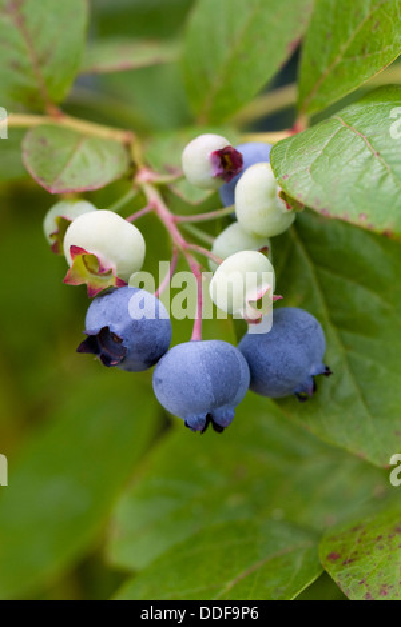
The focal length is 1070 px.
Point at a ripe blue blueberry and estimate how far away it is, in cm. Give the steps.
Location: (202, 383)
Opposite edges: (154, 383), (247, 383)
Span in the image = 247 - 154 = 93 px
Real span ~ 1.3 cm
Depth = focal length * real span / span in the image = 1070 * 1.3 / 93 = 15.0 cm
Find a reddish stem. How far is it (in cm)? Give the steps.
Location: (179, 247)
Opposite edges: (147, 183), (201, 339)
Span in the image = sqrt((201 - 147)**2 + (339 - 183)**2) = 165 px
Real span ~ 2.7 cm
Depth = focal length * real span / span in the image = 1070 * 2.7 / 165 = 17.5 cm
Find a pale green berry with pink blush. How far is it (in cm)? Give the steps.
Location: (103, 251)
Opposite edges: (66, 279), (135, 227)
Span in the image = sqrt((135 - 66)**2 + (279 - 227)**2) = 86 px
Real span ~ 1.3 cm
Depth = focal length * real span / span in the image = 1070 * 1.3 / 86 = 16.2 cm
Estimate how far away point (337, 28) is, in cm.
18.0
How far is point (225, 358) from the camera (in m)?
0.153
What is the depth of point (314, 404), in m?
0.177
